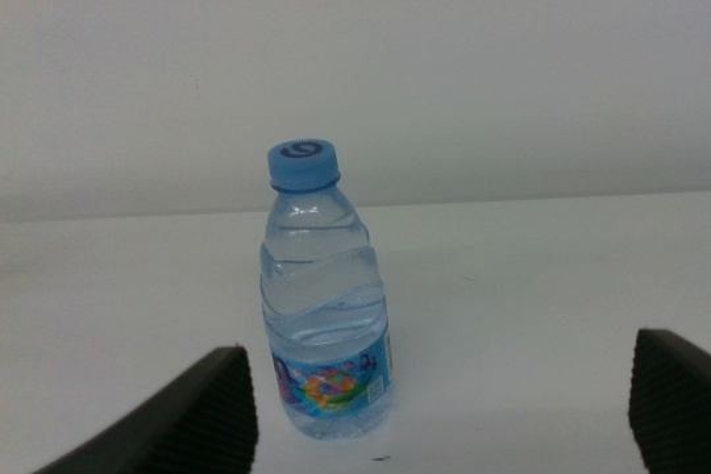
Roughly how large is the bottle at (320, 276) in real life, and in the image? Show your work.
True size ≈ 16.0 cm
Edges: (307, 140), (337, 437)
Size in pixels = sqrt((337 - 307)^2 + (437 - 140)^2) = 299 px
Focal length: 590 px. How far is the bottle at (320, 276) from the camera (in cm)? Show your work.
Depth = focal length * true size / size in pixels = 590 * 16.0 / 299 = 31.6 cm
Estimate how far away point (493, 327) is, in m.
0.41
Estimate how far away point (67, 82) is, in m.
0.59
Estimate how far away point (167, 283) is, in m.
0.48
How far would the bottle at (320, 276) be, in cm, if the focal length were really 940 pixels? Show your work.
Depth = focal length * true size / size in pixels = 940 * 16.0 / 299 = 50.3 cm
